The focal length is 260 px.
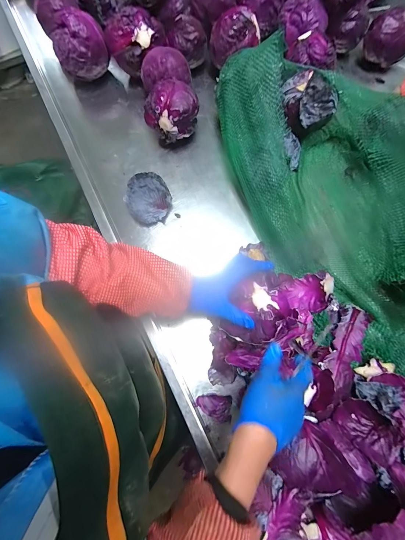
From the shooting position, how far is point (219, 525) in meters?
0.251

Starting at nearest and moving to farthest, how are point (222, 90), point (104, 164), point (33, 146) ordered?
point (222, 90) < point (104, 164) < point (33, 146)

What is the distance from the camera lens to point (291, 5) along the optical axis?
56.2 cm

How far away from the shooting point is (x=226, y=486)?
0.286 m

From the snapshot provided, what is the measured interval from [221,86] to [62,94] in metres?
0.407

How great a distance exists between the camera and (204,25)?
593mm

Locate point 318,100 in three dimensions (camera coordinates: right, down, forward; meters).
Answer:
(0.230, -0.337, 0.508)

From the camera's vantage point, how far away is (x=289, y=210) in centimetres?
49.0

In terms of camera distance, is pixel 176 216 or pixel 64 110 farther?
pixel 64 110

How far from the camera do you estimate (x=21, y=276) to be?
0.756 feet

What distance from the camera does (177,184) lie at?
1.933ft

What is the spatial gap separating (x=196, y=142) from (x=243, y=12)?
10.61 inches

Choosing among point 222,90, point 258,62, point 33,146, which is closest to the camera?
point 258,62

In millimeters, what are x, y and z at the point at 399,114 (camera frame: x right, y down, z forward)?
(373, -294, 484)

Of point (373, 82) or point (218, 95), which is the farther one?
point (373, 82)

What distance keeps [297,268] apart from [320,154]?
11.36 inches

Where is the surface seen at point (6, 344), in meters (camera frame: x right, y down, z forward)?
(-0.139, 0.053, 0.181)

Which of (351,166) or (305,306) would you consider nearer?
(305,306)

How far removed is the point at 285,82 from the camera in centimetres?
53.2

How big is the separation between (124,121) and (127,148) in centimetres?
9.4

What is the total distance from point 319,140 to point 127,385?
2.112 ft

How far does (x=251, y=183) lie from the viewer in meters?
0.511

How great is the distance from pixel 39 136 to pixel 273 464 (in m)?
1.958
